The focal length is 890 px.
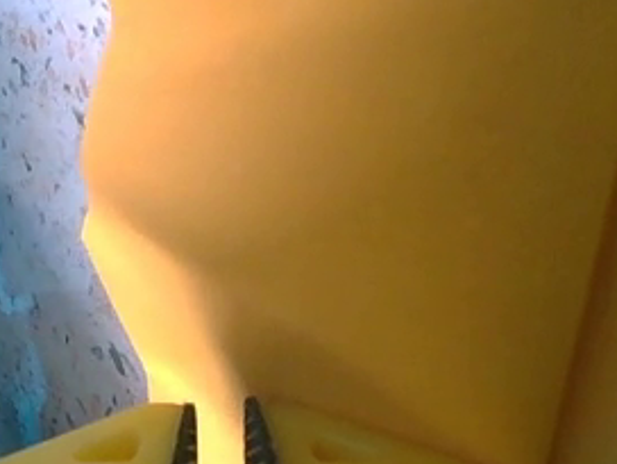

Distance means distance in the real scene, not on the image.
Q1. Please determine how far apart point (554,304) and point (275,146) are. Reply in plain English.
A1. In the real scene, point (554,304) and point (275,146) are separated by 2.8 cm, point to point.

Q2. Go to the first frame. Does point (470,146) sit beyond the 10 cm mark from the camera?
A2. No

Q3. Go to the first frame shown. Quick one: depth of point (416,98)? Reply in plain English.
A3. Point (416,98) has a depth from the camera of 7.2 cm.

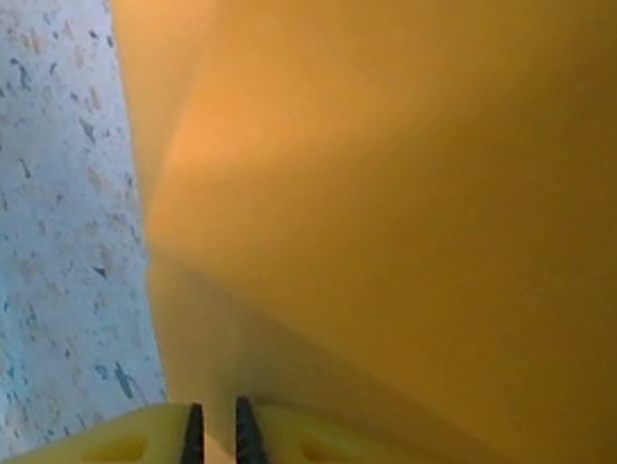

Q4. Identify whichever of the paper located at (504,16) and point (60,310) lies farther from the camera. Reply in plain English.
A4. Between the paper located at (504,16) and point (60,310), the object deeper in the scene is point (60,310).

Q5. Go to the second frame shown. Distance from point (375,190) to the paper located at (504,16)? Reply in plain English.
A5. From the paper located at (504,16) to point (375,190) it is 1.9 cm.

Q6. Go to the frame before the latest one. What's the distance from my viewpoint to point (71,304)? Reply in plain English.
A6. Along the camera's viewing axis, point (71,304) is 14.0 cm out.

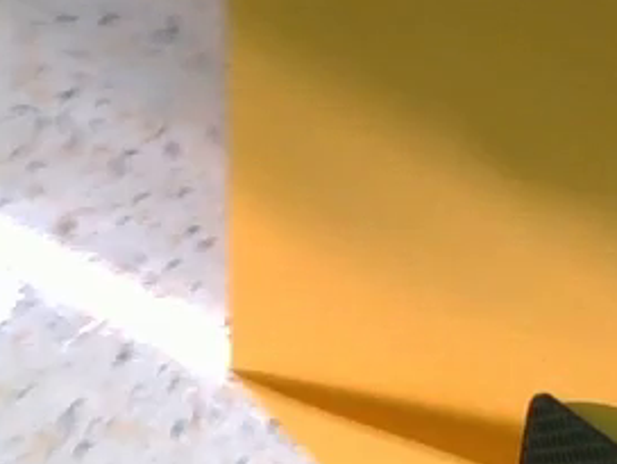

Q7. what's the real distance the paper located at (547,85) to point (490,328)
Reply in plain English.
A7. The 3D distance between the paper located at (547,85) and point (490,328) comes to 4.0 cm.

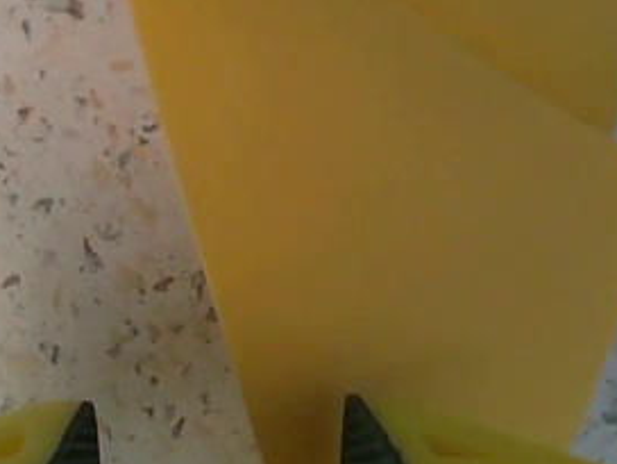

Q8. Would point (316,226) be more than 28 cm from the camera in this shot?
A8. No

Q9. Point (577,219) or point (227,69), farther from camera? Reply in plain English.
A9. Seen from the camera, of point (577,219) and point (227,69) the further one is point (577,219).

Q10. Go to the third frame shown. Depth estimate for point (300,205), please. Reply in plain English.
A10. From where the picture was taken, point (300,205) is about 14.6 cm away.

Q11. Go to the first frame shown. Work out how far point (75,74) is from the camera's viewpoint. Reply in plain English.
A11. From where the picture was taken, point (75,74) is about 11.8 cm away.

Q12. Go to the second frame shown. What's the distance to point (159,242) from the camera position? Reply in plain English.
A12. Along the camera's viewing axis, point (159,242) is 9.8 cm out.

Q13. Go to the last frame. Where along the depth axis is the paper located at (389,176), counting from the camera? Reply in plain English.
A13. The z-distance from the camera to the paper located at (389,176) is 11.9 cm.

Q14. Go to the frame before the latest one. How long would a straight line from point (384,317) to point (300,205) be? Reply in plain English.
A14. Point (384,317) and point (300,205) are 2.3 cm apart.

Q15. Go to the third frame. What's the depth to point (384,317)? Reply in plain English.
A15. The distance between the lens and point (384,317) is 15.1 cm.

